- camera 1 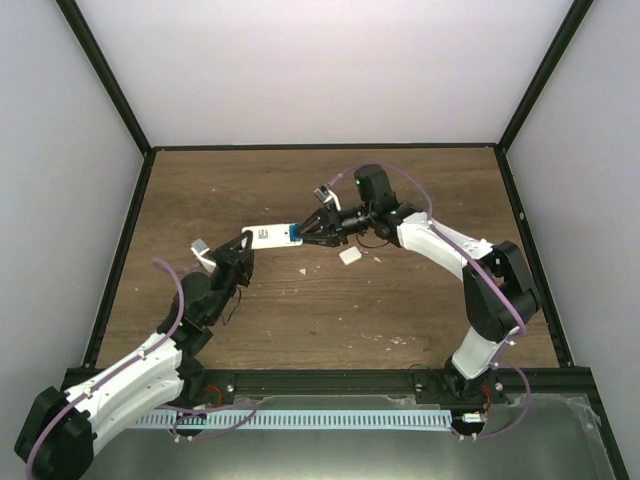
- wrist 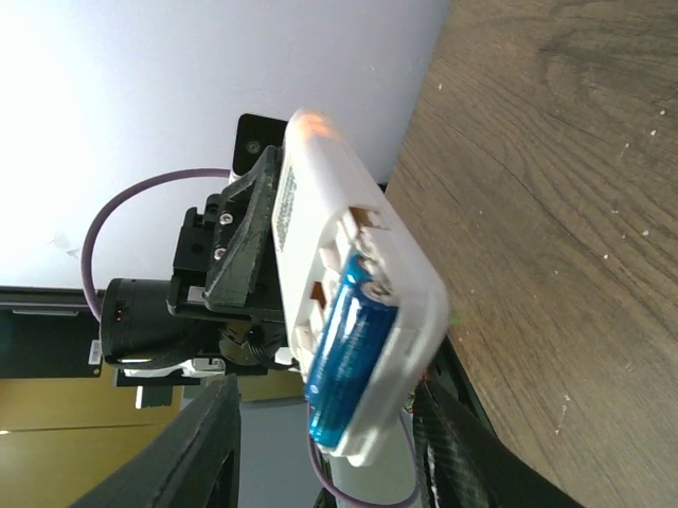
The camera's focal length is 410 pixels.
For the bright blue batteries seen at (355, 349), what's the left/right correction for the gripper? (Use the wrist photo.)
right by 2 mm
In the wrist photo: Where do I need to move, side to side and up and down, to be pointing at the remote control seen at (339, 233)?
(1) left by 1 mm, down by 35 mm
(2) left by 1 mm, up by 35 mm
(2)
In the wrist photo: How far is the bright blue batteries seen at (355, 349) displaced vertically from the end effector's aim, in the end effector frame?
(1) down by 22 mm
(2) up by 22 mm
(2)
